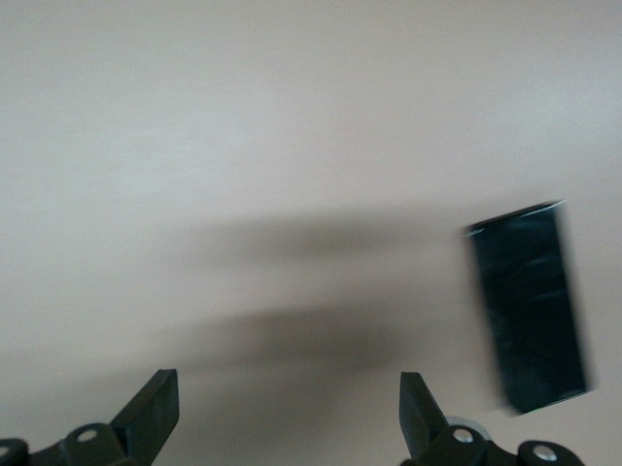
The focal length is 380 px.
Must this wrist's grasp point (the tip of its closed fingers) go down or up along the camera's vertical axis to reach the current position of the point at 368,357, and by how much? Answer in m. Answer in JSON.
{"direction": "down", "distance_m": 0.028}

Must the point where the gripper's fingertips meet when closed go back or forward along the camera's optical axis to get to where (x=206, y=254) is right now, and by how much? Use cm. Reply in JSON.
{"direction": "forward", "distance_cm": 9.2}

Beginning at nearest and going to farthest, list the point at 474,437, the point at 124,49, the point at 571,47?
the point at 474,437
the point at 124,49
the point at 571,47

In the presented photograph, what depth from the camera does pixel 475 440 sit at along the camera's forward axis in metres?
0.10

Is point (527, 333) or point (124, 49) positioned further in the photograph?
point (527, 333)

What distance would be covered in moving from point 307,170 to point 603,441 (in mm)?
341

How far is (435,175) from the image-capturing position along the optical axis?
0.27 meters

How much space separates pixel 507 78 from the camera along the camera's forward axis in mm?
270

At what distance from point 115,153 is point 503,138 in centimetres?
27.0

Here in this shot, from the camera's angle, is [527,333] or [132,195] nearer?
[132,195]

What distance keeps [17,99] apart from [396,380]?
318 mm

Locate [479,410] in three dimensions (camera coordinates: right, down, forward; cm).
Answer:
(13.3, 13.9, 30.1)

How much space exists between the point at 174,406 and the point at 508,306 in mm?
236

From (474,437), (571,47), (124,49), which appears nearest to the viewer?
(474,437)

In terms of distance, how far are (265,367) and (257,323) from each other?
0.03 meters

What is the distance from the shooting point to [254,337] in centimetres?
26.9

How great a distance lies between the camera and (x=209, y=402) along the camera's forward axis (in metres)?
0.27

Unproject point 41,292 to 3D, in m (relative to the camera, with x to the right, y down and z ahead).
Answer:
(-0.179, 0.036, 0.245)

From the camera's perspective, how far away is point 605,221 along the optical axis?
11.63 inches

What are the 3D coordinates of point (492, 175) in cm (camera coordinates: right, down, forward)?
(13.2, -4.6, 27.7)

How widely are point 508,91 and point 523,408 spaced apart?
241mm

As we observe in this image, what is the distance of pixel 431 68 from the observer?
0.857 feet

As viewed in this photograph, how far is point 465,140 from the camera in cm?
27.1

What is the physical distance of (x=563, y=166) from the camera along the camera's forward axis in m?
0.28

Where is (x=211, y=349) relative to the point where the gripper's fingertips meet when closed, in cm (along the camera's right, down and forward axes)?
(-6.2, 1.7, 10.1)

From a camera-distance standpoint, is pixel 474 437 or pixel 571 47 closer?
pixel 474 437

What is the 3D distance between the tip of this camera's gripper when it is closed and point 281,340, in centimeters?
10.9
